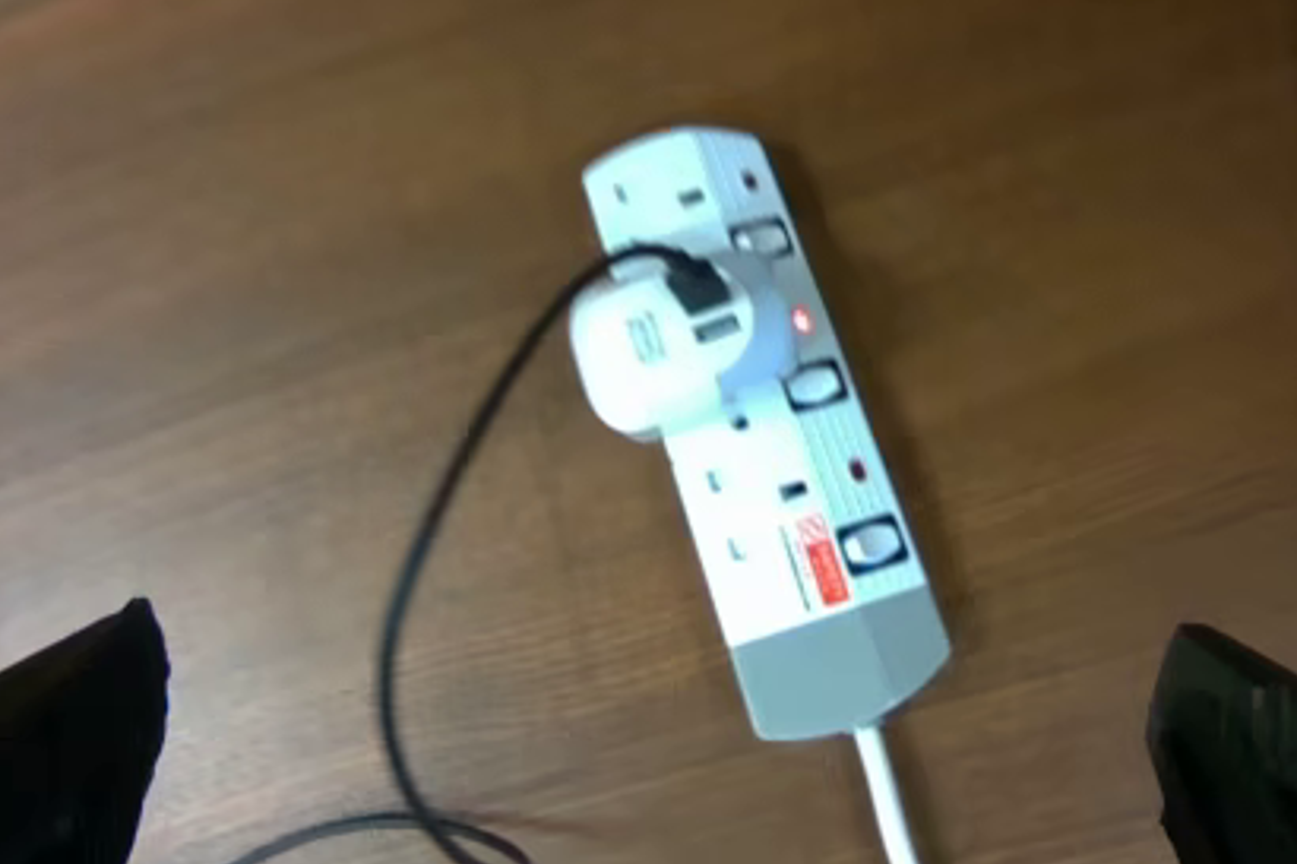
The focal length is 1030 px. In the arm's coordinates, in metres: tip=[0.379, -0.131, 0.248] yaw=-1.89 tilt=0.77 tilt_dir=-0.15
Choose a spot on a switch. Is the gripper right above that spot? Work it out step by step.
Switch: pixel (814, 387)
Spot straight below the gripper: (791, 648)
Error right in the picture ~ 0.011 m
Error up in the picture ~ 0.082 m
Picture right, in the arm's axes = (cos(yaw), sin(yaw)) = (cos(-1.89), sin(-1.89)) = (-0.314, -0.949)
Picture up, in the arm's axes = (-sin(yaw), cos(yaw)) = (0.949, -0.314)
Move = error right * picture right + error up * picture up = 0.011 * (-0.314, -0.949) + 0.082 * (0.949, -0.314) = (0.074, -0.036) m
New position = tip + move = (0.379, -0.131) + (0.074, -0.036) = (0.453, -0.167) m
Length of the move = sqrt(0.074**2 + (-0.036)**2) = 0.082 m
Lined up (within 0.02 m)? 0.082 >= 0.02, so no
